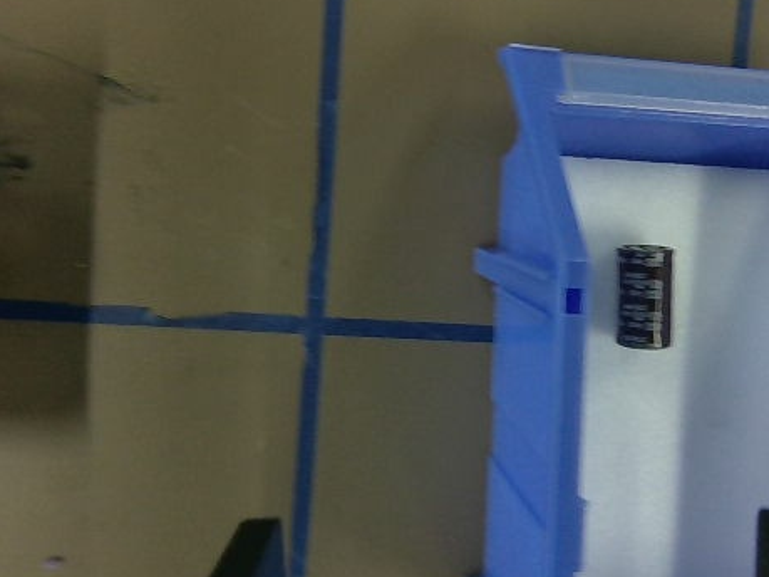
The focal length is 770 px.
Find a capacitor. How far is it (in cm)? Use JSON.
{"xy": [644, 297], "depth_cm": 42.3}
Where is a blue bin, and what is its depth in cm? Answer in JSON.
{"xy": [535, 396], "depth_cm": 34.9}
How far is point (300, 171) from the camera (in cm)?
39.7
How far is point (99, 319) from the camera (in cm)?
38.2
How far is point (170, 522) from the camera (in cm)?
40.0
